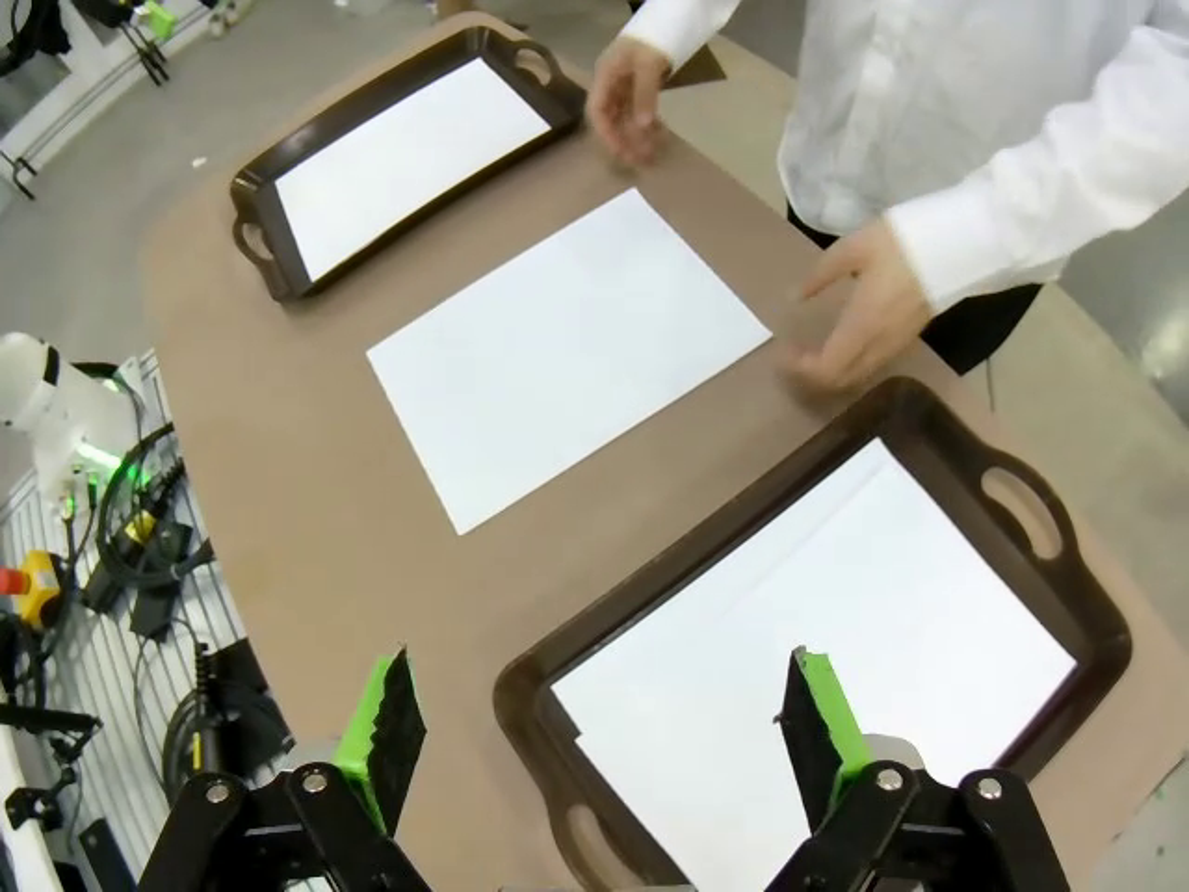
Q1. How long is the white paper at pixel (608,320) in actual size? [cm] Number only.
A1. 29.0

